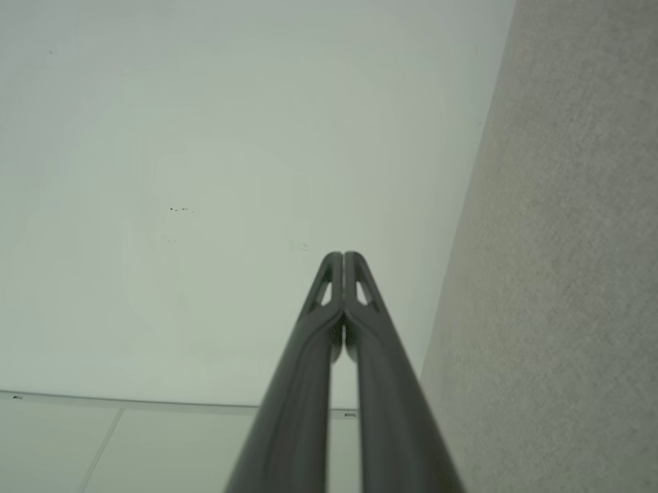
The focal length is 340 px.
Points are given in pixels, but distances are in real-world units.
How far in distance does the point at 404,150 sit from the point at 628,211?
436 mm

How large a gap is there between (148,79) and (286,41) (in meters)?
0.229

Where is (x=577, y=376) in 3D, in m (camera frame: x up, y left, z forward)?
(-0.075, -0.144, 0.186)

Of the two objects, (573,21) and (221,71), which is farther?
(221,71)

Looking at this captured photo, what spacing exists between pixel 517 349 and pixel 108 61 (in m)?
0.660

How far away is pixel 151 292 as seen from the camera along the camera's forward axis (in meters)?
0.767

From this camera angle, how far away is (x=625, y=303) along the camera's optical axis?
154 mm

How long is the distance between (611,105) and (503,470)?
283mm

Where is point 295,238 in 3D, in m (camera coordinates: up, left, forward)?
(0.017, 0.069, 0.689)

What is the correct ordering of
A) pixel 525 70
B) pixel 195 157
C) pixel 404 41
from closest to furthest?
pixel 525 70 < pixel 404 41 < pixel 195 157

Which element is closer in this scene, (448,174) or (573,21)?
(573,21)

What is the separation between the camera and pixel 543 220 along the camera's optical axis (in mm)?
223

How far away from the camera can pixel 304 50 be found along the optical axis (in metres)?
0.491

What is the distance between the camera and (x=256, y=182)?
626mm

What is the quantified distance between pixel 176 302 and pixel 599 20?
0.826 meters

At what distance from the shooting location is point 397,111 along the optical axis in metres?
0.527

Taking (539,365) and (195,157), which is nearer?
(539,365)

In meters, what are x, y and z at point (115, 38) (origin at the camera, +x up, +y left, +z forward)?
(0.311, 0.318, 0.493)

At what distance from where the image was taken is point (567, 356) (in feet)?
0.639

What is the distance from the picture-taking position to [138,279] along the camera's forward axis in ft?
2.456

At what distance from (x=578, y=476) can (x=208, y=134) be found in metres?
0.624

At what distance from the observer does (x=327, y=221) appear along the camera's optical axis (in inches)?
25.92

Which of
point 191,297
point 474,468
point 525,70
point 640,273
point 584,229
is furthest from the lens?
point 191,297
